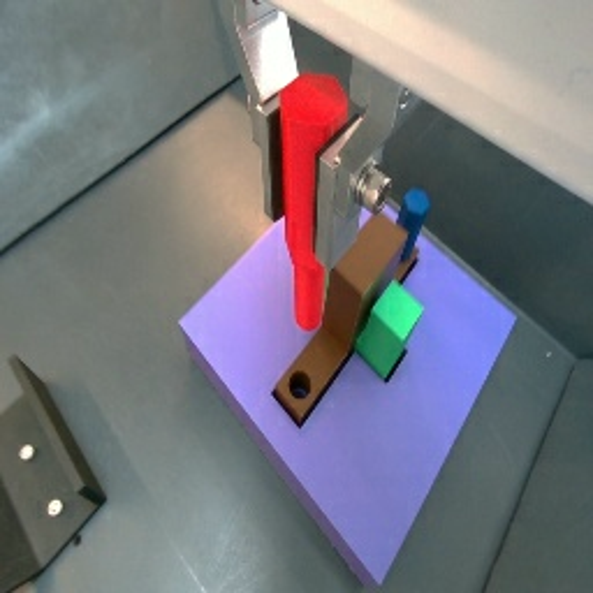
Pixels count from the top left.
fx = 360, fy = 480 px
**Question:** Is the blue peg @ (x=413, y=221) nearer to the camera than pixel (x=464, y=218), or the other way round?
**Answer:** Comparing pixel (x=464, y=218) with the blue peg @ (x=413, y=221), the nearer to the camera is the blue peg @ (x=413, y=221).

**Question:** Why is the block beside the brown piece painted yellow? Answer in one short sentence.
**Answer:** The block beside the brown piece is green, not yellow.

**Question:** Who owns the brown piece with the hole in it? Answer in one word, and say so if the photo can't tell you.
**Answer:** Unknown

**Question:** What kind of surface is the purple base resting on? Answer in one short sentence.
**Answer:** It is resting on a smooth, flat grey surface.

